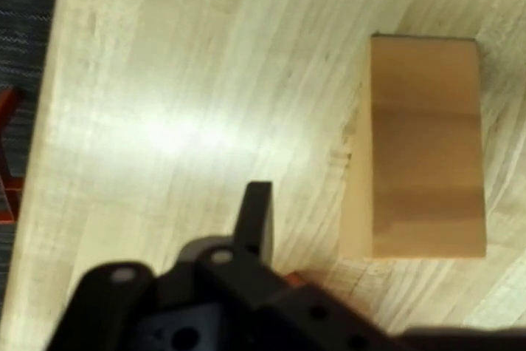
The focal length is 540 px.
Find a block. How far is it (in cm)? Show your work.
Pixel: (412, 200)
Edges: (412, 37), (412, 257)
Apparent span = 257 − 37 = 220 px
Actual span ≈ 7.3 cm
Distance = focal length × actual span / apparent span = 540 × 7.3 / 220 = 17.9 cm
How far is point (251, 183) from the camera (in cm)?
15.0
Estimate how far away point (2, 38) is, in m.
1.12
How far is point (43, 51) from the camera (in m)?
1.15
